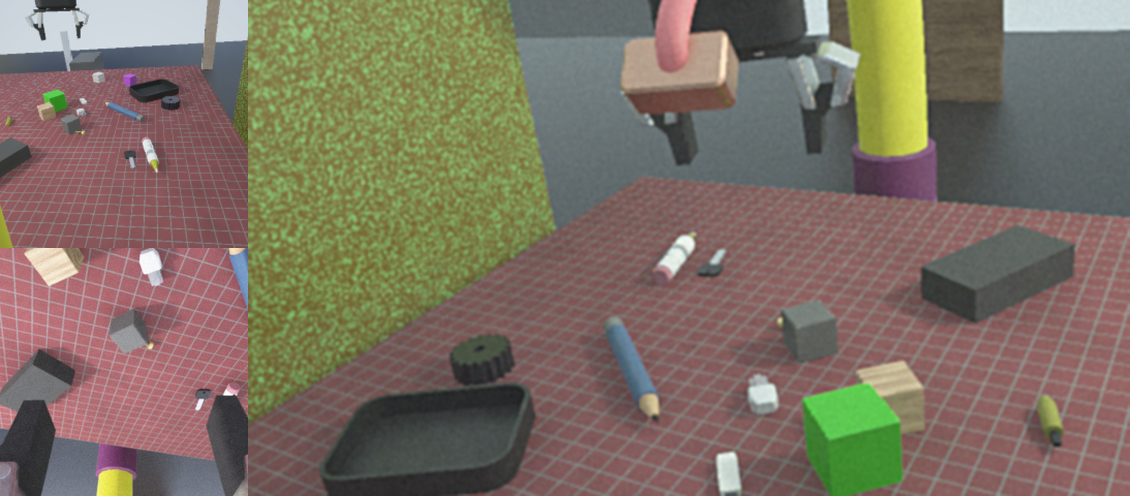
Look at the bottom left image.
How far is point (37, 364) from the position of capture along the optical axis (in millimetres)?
321

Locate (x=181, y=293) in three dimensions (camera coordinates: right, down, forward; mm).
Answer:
(60, -82, 266)

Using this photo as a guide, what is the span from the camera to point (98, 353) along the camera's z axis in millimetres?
335

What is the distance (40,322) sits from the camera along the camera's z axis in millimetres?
303

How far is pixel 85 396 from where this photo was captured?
0.403m

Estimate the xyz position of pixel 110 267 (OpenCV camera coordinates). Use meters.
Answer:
(-0.013, -0.101, 0.251)

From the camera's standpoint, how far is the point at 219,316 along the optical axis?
0.284 m

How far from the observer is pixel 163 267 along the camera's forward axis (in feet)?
0.812

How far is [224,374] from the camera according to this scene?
352 mm

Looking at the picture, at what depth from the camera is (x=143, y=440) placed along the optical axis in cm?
49.5

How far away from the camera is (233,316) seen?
28.3 centimetres
